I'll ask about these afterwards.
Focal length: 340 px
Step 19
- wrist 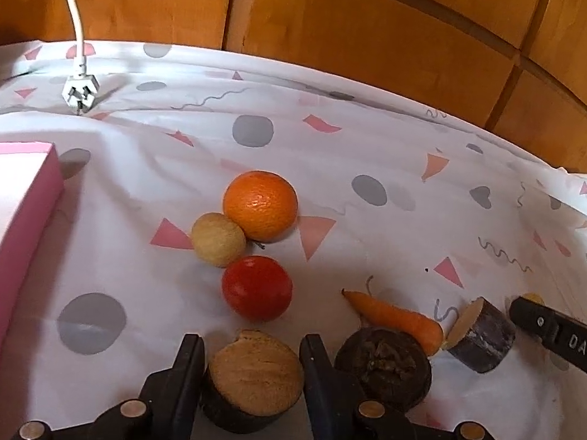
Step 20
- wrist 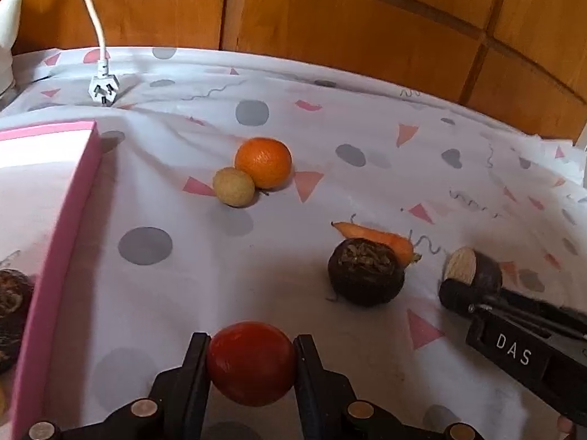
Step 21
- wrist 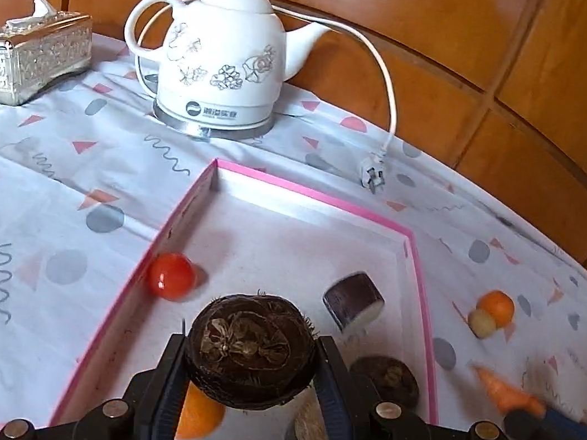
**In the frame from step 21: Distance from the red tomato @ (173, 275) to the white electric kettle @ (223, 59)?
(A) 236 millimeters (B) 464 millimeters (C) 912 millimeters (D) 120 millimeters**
A

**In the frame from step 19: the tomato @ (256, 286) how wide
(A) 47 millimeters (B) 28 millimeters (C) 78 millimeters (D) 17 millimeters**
B

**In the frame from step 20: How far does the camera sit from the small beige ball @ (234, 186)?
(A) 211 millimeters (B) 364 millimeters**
A

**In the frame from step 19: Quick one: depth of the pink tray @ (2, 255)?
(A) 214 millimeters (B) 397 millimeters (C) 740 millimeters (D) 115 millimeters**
D

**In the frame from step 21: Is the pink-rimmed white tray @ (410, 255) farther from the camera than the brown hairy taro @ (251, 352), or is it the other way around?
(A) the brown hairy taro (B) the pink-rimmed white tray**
B

